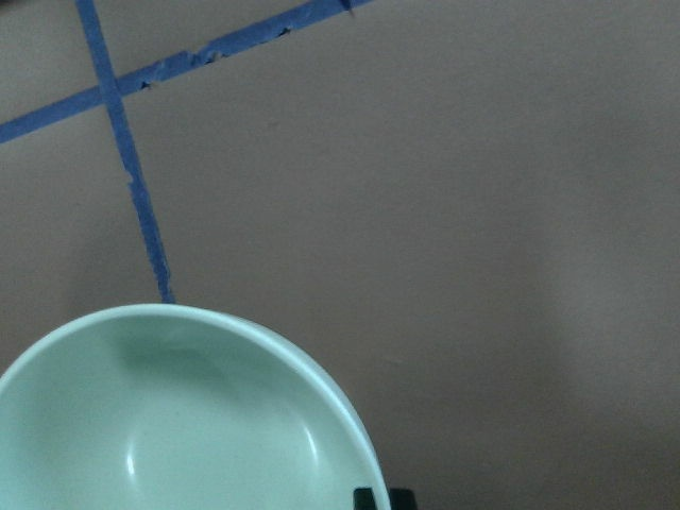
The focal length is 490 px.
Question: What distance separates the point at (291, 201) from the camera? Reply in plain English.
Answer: Roughly 234 millimetres from the viewpoint.

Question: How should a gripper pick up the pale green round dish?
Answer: Grip it gently by the rim and keep it level as it is lifted.

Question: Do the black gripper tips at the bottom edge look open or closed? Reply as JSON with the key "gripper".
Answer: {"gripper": "closed"}

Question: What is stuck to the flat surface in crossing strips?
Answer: Blue tape

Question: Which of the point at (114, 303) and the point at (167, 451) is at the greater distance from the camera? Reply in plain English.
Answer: That would be the point at (114, 303).

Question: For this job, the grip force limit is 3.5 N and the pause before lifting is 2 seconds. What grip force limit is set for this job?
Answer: The grip force limit is 3.5 N.

